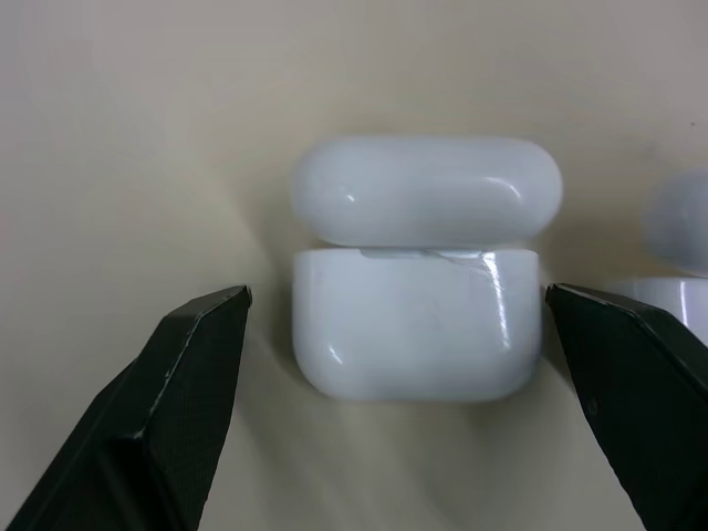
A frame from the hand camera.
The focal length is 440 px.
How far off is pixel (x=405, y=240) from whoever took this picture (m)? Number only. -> 0.083
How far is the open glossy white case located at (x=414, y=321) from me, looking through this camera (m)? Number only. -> 0.084
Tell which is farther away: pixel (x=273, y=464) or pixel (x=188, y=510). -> pixel (x=273, y=464)
